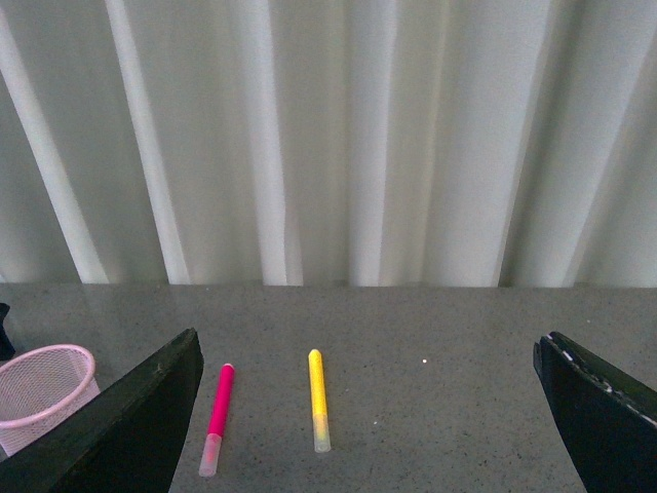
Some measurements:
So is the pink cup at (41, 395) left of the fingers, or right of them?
left
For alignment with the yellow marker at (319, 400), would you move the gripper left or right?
left
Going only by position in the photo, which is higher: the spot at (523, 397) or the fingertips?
the fingertips
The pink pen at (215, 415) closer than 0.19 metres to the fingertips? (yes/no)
no
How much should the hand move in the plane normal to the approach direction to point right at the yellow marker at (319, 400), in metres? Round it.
left: 0.02 metres, then down: 0.28 metres
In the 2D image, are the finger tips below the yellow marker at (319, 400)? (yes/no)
no
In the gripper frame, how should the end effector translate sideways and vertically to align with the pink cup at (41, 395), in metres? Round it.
left: 0.28 metres, then down: 0.24 metres
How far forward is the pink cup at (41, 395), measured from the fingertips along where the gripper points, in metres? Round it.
0.18 metres
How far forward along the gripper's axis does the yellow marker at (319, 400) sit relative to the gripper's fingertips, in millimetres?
221 millimetres
